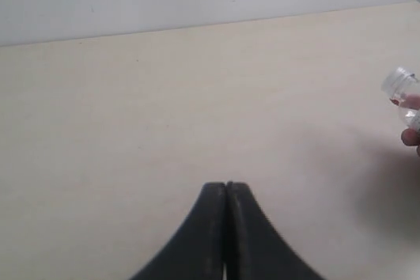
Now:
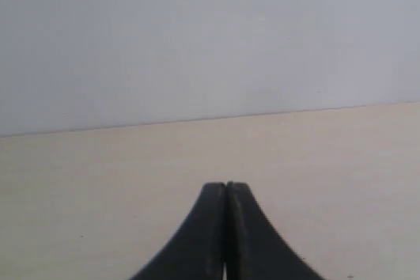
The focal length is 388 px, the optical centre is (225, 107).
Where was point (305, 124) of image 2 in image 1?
[212, 44]
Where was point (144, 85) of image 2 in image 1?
out of view
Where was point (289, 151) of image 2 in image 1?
[193, 77]
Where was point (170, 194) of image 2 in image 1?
[39, 141]
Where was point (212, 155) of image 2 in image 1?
[98, 86]
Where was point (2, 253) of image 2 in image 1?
out of view
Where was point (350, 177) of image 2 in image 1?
[259, 104]
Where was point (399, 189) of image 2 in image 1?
[309, 113]
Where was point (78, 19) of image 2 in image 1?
out of view
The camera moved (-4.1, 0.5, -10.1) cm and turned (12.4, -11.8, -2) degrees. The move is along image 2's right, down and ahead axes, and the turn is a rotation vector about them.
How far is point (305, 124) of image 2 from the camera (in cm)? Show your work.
Same point in image 1: (212, 44)
Lens distortion: small
Without the rotation = (212, 44) rotated by (-12.4, 11.8, 2) degrees = (293, 130)
Disparity in x = 293 - 305 = -12 px
Pixels from centre = 293 - 225 = 68 px
Depth = (focal length · move right - pixels from centre · move ahead) / disparity = (388 · (-4.1) - 68 · (-10.1)) / (-12) = (-1590.8 - (-686.8)) / (-12) = -904 / (-12) = 75.3 cm
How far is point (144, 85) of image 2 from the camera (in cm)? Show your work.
Same point in image 1: out of view, so can't triangulate
Depth by eye ≈ 69.6 cm
